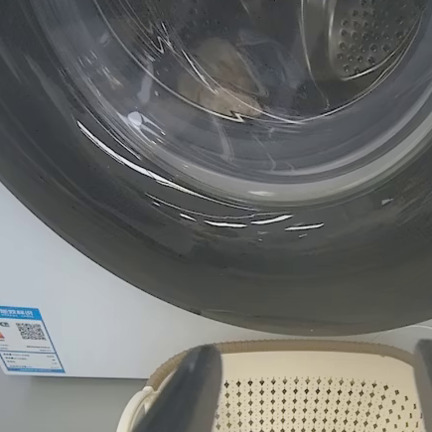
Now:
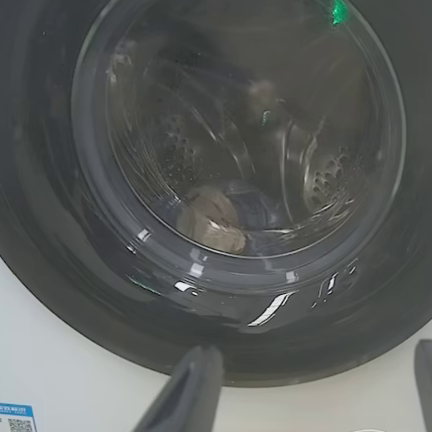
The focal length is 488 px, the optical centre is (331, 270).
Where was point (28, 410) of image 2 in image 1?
[35, 313]
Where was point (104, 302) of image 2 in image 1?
[94, 189]
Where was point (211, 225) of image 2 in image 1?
[219, 88]
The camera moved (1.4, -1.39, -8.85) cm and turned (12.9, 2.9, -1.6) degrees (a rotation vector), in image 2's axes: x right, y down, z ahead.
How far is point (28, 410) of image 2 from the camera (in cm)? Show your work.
Same point in image 1: (35, 313)
Lens distortion: too large to triangulate
Depth ≈ 54.1 cm
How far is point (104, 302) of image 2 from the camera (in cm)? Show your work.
Same point in image 1: (94, 189)
Lens distortion: small
Corrected for the turn = (94, 189) rotated by (-12.9, -2.9, 1.6) degrees = (67, 292)
Disparity in x = 67 - 104 = -37 px
Pixels from centre = 67 - 331 = -264 px
Depth = (focal length × move right - pixels from centre × move ahead) / disparity = (488 × 1.4 - (-264) × (-8.85)) / (-37) = (683.2 - 2336.4) / (-37) = -1653.2 / (-37) = 44.7 cm
